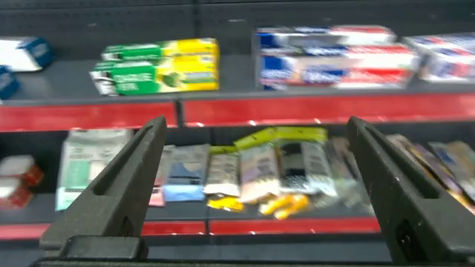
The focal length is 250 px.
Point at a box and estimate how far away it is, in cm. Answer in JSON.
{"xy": [177, 73], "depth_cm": 37.2}
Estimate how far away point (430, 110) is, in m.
0.381
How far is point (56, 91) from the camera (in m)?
0.406
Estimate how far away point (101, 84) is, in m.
0.378
